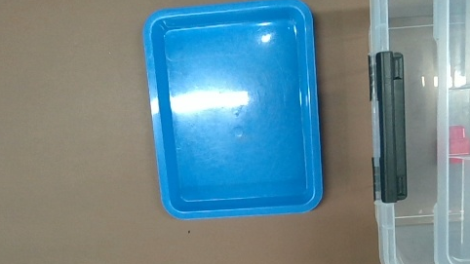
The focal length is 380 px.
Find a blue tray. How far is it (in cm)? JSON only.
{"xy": [233, 80], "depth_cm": 61.3}
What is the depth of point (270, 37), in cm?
60.1
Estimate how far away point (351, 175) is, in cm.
62.9
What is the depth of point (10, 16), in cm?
61.1
